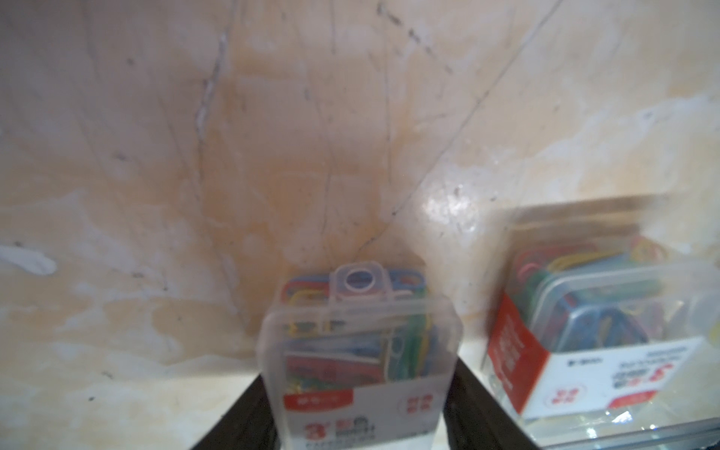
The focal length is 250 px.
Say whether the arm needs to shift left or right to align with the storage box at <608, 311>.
From what I can see, right.

